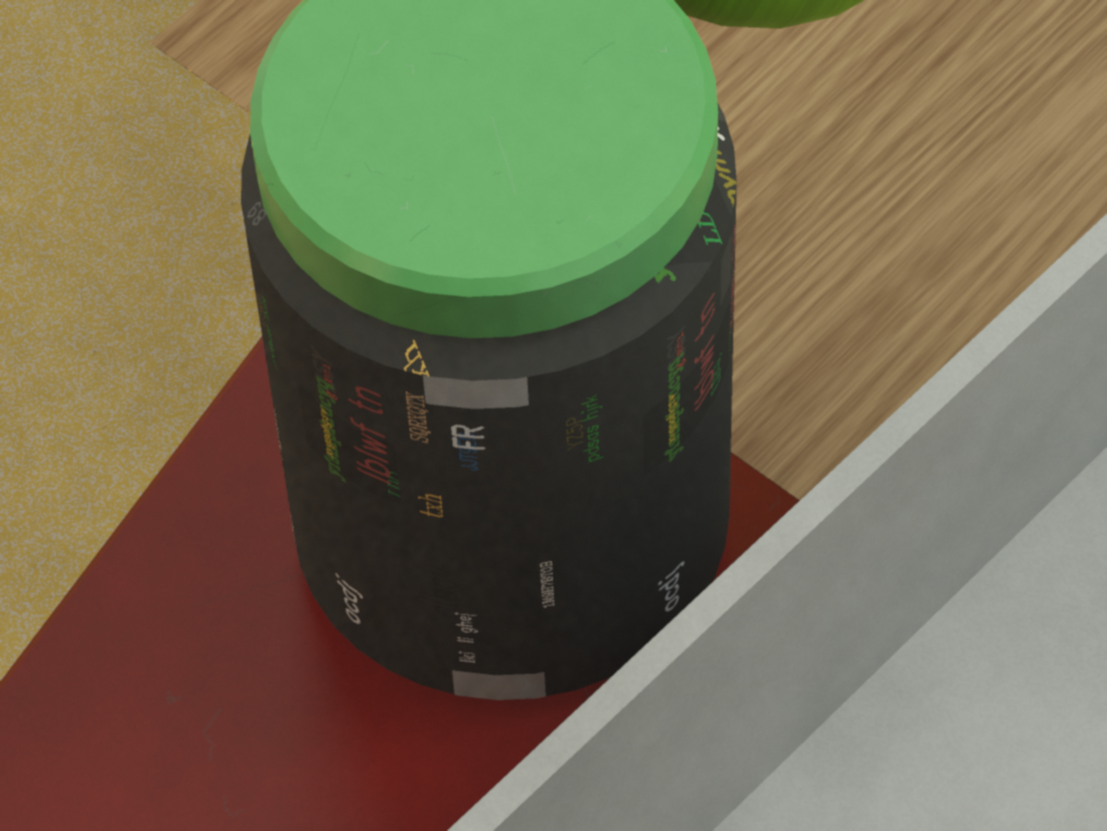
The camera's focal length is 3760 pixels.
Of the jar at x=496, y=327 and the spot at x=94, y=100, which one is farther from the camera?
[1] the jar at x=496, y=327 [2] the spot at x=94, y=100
2
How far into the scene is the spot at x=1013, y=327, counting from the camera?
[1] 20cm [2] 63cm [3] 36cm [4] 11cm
2
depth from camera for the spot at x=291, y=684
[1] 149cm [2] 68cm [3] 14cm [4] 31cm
2
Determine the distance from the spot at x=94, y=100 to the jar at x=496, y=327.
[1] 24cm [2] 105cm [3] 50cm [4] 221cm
2
